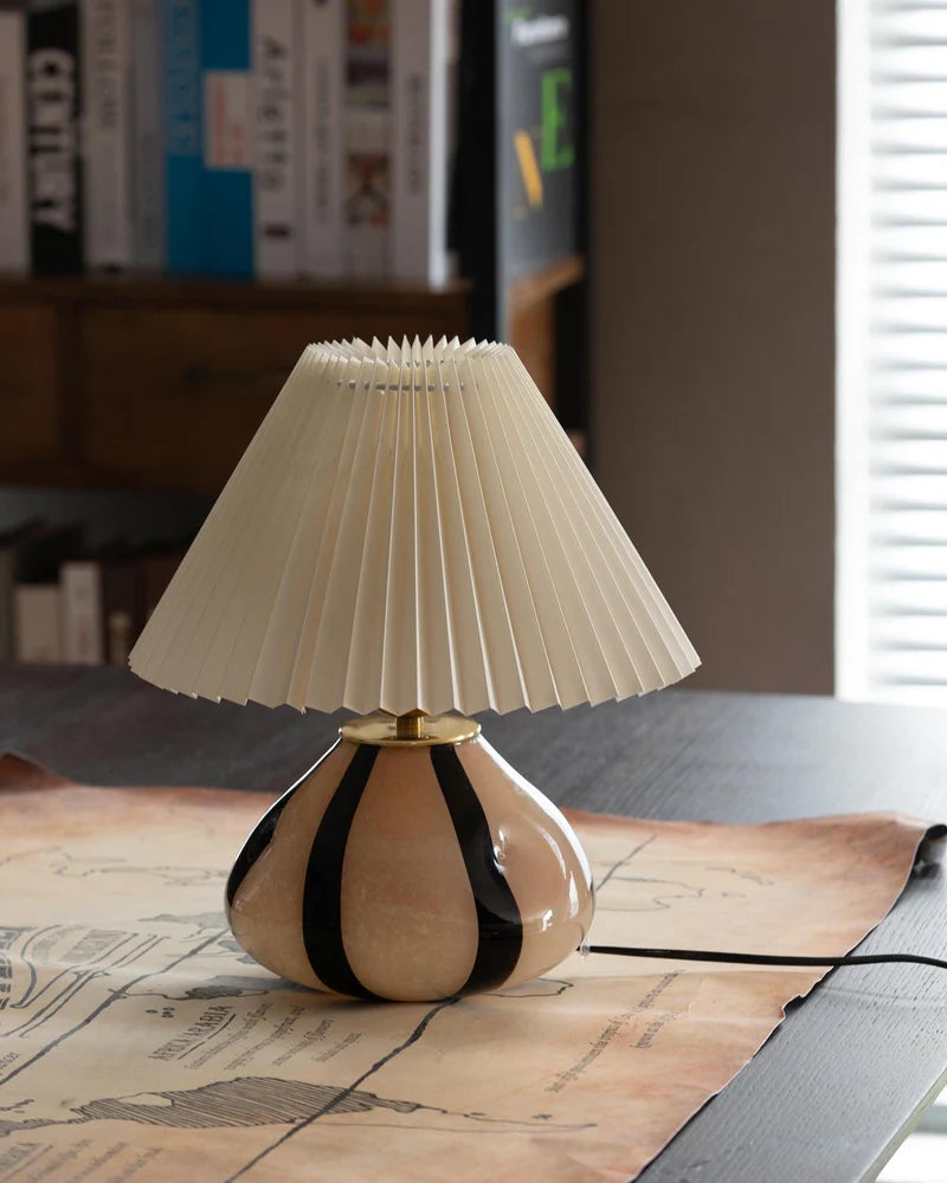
(1) Estimate depth: pixel <343, 678>.
Solution: 4.8 ft.
(2) What depth would a depth sensor at the camera report for the table lamp?
Solution: 4.9 ft.
(3) Which one's further back, pixel <449, 408> or pixel <670, 721>?
Solution: Pixel <670, 721>.
(4) Guess how far the striped glass lamp base near <412, 873> is from the lens.
Solution: 5.0 ft.
(5) what is distance between the striped glass lamp base near <412, 873> and the table lamp near <408, 632>
Solution: 0.5 ft.
(6) Checking: how far is the brass lamp collar from my camera right now?
Solution: 5.2 ft.
(7) Find the real distance, not the image one, between the brass lamp collar near <410, 730> and pixel <449, 408>.
Solution: 0.6 ft.
(8) Give me the depth of pixel <308, 548>.
Solution: 4.9 ft.
